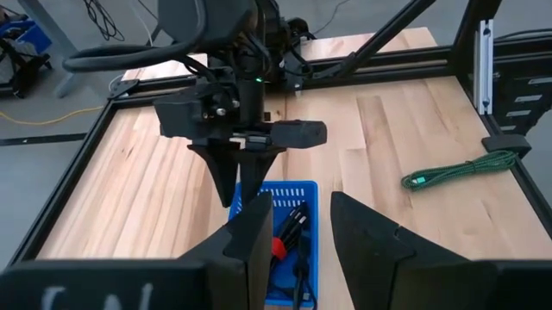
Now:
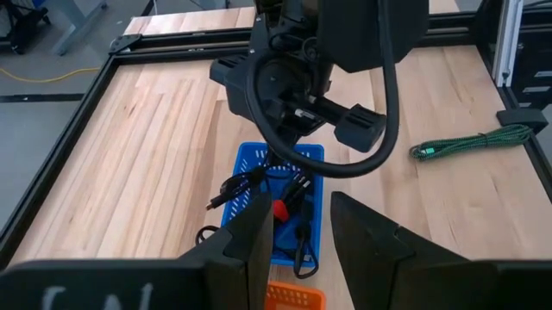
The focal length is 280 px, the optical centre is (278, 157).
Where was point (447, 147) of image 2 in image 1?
[437, 176]
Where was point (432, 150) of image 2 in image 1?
[423, 179]
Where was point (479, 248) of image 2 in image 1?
hidden
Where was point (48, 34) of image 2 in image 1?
[49, 77]
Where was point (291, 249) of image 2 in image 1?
[290, 288]
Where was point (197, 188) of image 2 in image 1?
[194, 228]
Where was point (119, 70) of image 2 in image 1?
[117, 114]
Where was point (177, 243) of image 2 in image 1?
hidden
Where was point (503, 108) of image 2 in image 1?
[487, 134]
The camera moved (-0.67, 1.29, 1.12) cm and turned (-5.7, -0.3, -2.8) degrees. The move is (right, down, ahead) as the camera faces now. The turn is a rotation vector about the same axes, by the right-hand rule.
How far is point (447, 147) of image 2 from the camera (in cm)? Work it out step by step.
Same point in image 1: (437, 176)
Lens distortion: small
Corrected for the turn = (437, 176) rotated by (5.7, 0.3, 2.8) degrees = (438, 156)
Disparity in x = 438 - 447 = -9 px, too small to triangulate
Estimated depth ~ 39.0 cm
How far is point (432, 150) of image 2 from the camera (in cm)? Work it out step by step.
Same point in image 1: (423, 179)
Lens distortion: small
Corrected for the turn = (423, 179) rotated by (5.7, 0.3, 2.8) degrees = (424, 158)
Disparity in x = 424 - 432 = -8 px, too small to triangulate
Estimated depth ~ 39.1 cm
